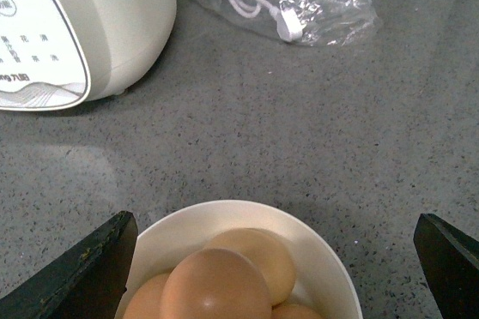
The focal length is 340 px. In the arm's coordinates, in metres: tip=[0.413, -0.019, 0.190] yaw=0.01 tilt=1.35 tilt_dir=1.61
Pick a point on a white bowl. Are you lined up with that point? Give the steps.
White bowl: at (324, 287)
Where the gripper would land, going straight down: (279, 315)
Gap right in the picture: about 0.022 m
Gap up in the picture: about 0.014 m
Picture right, in the arm's axes = (cos(yaw), sin(yaw)) = (cos(0.01), sin(0.01)) = (1.000, 0.010)
Picture up, in the arm's axes = (-sin(yaw), cos(yaw)) = (-0.010, 1.000)
Move = gap right * picture right + gap up * picture up = 0.022 * (1.000, 0.010) + 0.014 * (-0.010, 1.000) = (0.022, 0.014) m
New position = tip + move = (0.413, -0.019) + (0.022, 0.014) = (0.435, -0.005) m
Length of the move = sqrt(0.022^2 + 0.014^2) = 0.026 m
Lined up (within 0.02 m)? 0.026 >= 0.02, so no
